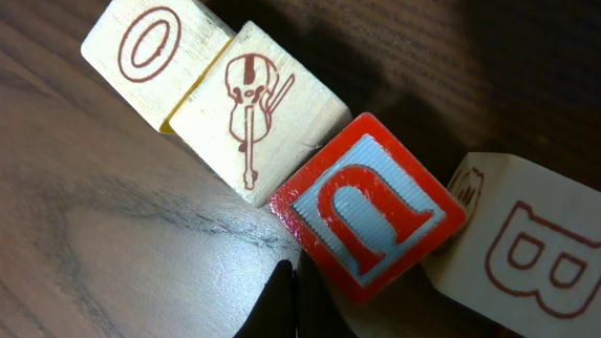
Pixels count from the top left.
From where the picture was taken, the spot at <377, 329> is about 10 cm away.
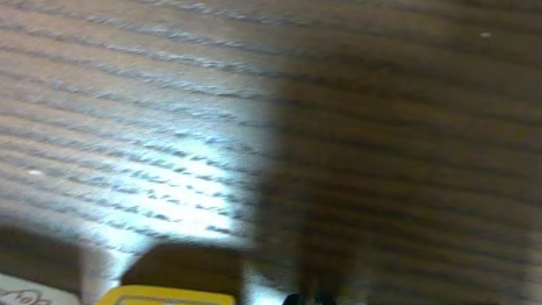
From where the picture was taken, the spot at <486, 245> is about 9 cm away.
